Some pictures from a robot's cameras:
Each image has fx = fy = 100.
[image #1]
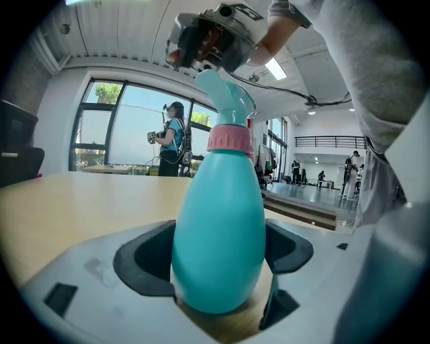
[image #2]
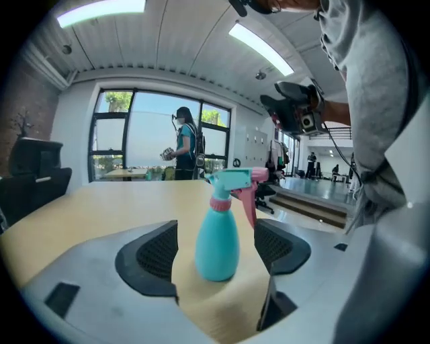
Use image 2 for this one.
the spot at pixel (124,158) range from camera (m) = 1.6
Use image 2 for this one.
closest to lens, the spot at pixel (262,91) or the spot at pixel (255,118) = spot at pixel (262,91)
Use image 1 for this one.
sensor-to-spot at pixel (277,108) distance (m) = 2.4
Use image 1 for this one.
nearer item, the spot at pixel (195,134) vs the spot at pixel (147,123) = spot at pixel (147,123)
